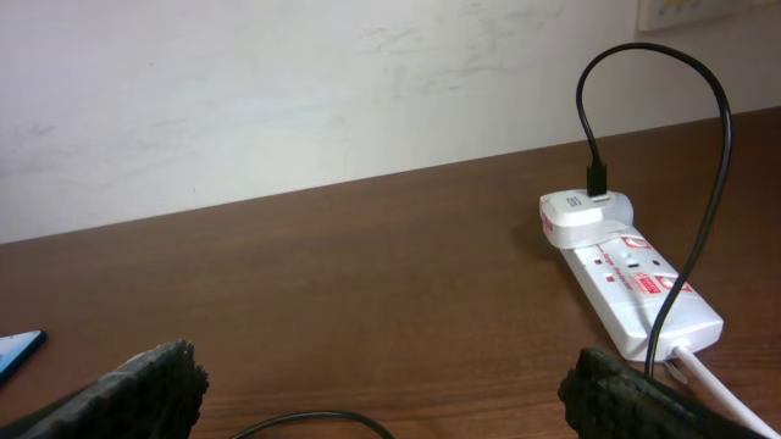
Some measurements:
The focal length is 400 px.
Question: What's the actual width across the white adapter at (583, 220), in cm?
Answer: The white adapter at (583, 220): about 4.7 cm.

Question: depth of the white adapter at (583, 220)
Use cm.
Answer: Estimated at 33.1 cm.

